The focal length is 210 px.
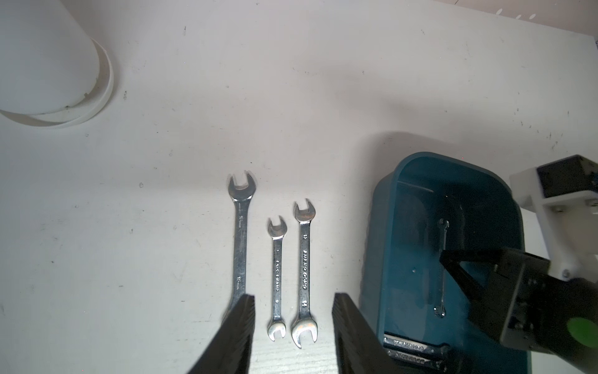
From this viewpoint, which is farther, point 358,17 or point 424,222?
point 358,17

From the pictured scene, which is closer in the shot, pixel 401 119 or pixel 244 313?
pixel 244 313

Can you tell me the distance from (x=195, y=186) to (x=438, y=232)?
324 millimetres

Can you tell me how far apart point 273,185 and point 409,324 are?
0.23 m

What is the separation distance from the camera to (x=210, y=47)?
294 mm

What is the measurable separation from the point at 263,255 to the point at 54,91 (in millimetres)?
259

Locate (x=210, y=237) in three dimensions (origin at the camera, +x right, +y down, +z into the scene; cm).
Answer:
(-9.9, 5.9, 24.2)

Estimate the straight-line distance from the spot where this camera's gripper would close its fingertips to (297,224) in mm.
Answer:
166

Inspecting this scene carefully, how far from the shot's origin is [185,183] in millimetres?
250

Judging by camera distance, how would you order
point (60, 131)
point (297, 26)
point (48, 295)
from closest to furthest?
point (48, 295)
point (60, 131)
point (297, 26)

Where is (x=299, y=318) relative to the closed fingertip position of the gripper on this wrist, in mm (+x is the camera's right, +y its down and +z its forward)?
(3, 93, 143)

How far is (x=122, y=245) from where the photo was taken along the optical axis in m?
0.23

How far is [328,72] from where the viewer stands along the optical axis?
318mm

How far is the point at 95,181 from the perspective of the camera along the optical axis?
0.769ft

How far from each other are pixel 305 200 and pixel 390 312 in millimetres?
165

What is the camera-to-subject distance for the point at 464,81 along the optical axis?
361 millimetres

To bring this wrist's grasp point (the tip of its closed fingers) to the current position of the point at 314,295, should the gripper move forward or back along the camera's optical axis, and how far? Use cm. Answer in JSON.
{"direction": "forward", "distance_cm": 15.2}

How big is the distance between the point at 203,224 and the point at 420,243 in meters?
0.28

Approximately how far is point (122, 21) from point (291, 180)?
0.993ft

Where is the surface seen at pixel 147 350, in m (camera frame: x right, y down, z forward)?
(-0.150, 0.158, 0.211)

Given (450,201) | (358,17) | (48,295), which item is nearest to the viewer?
(48,295)

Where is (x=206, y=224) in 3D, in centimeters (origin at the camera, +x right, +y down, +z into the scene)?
(-10.5, 4.5, 24.4)

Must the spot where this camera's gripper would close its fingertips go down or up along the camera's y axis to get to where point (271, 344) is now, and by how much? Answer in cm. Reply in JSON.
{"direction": "down", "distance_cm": 11.5}

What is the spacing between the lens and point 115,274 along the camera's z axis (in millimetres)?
219

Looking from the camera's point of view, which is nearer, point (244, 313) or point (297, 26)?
point (244, 313)

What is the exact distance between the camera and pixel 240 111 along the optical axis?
28.1 cm

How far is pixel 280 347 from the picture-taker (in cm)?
23.0
